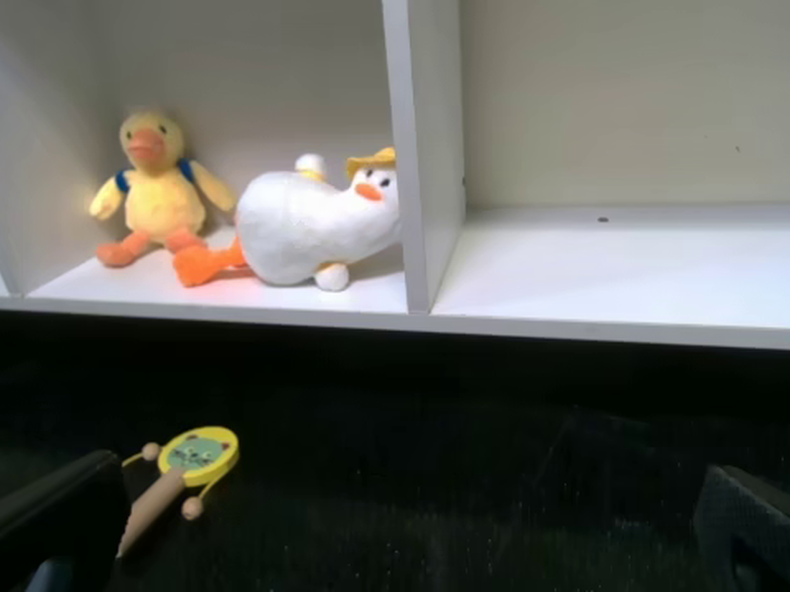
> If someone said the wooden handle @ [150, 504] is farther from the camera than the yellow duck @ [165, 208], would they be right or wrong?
wrong
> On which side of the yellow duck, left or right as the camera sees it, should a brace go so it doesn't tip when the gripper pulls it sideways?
right
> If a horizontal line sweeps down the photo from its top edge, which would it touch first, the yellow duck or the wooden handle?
the yellow duck
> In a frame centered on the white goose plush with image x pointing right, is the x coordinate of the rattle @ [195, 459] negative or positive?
negative
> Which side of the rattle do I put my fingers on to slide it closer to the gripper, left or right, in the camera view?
left
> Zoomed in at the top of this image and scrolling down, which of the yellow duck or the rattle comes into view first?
the yellow duck
